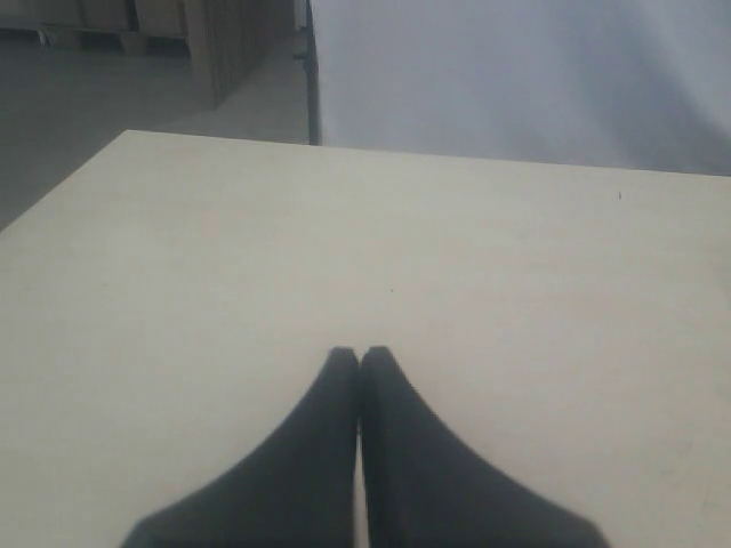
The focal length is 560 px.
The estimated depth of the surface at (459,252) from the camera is 49.0 cm.
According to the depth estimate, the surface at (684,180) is 61.9 cm from the camera.
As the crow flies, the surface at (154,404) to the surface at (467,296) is 23.6 cm.
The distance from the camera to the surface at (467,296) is 44.0 cm.
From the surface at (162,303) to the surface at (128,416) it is 10.6 cm.
